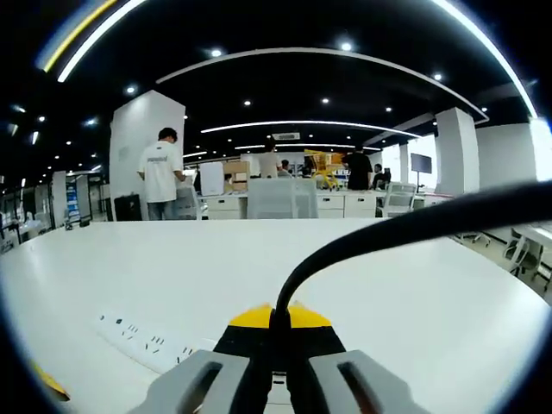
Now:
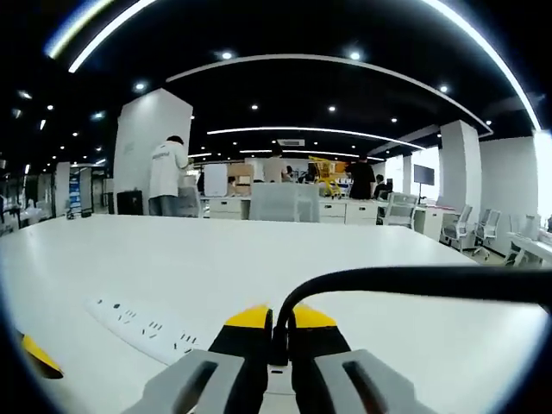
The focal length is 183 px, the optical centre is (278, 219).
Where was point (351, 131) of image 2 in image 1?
[346, 122]
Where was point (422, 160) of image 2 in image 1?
[418, 149]
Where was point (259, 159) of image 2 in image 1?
[254, 154]
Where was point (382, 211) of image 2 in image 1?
[381, 202]
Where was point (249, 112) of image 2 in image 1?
[242, 108]
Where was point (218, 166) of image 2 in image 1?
[214, 163]
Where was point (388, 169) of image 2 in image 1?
[385, 158]
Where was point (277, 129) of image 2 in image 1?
[271, 124]
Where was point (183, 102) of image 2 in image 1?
[175, 102]
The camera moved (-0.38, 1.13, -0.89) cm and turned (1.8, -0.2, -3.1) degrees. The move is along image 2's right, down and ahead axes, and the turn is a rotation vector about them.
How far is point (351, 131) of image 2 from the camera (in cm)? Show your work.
Same point in image 1: (346, 122)
Lens distortion: too large to triangulate
Depth ≈ 434.8 cm
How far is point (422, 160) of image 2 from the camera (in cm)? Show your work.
Same point in image 1: (418, 149)
Lens distortion: too large to triangulate
Depth ≈ 438.3 cm
